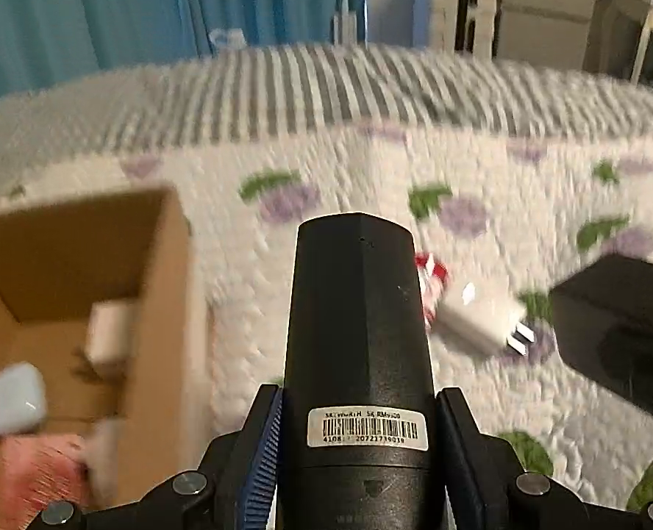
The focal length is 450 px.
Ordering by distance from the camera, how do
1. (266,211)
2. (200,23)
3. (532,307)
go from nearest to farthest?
(532,307)
(266,211)
(200,23)

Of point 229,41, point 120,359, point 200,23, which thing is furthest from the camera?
point 200,23

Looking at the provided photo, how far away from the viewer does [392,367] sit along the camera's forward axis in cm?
9.9

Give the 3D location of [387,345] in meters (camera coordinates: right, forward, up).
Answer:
(0.014, 0.103, -0.019)

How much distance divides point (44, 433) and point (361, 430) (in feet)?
0.830

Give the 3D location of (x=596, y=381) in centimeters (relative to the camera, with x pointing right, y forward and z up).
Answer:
(9.8, 14.0, -4.2)

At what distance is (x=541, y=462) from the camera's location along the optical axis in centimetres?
22.3

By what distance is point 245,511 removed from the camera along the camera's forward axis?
2.76 inches

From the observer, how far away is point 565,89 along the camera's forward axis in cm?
48.4

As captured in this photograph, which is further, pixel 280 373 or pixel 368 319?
pixel 280 373

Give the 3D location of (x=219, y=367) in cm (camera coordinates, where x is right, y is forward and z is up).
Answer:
(-6.8, 27.5, -6.4)

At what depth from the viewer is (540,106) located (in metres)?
0.447

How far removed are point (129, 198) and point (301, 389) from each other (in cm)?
18.7

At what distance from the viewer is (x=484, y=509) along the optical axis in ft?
0.210

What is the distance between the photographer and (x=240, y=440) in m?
0.087

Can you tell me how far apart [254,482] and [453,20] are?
5.761 ft

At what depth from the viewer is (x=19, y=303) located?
287mm

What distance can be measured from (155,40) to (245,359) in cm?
190.7

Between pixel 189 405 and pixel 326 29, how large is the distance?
2.159m

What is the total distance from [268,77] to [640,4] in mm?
1757

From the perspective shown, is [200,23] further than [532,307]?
Yes

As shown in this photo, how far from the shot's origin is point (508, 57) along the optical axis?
156.4 centimetres

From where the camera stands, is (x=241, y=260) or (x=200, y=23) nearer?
(x=241, y=260)
